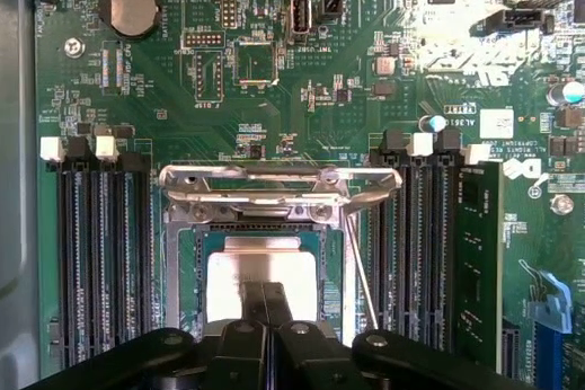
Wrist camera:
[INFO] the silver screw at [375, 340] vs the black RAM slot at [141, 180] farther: The black RAM slot.
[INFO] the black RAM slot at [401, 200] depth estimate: 17.4 cm.
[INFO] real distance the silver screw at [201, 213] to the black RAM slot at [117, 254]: 3.8 cm.
